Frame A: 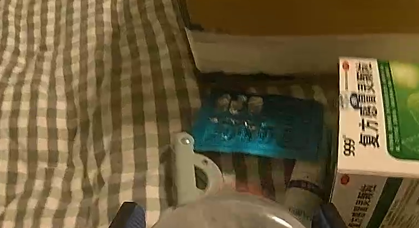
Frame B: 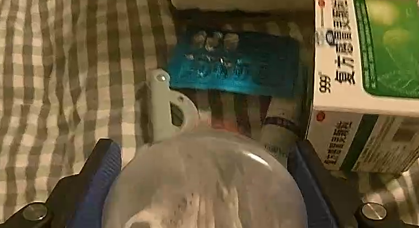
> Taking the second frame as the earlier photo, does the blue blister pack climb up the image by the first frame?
No
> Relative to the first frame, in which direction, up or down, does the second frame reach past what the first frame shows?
Down
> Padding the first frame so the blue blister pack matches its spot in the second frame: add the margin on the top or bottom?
Bottom
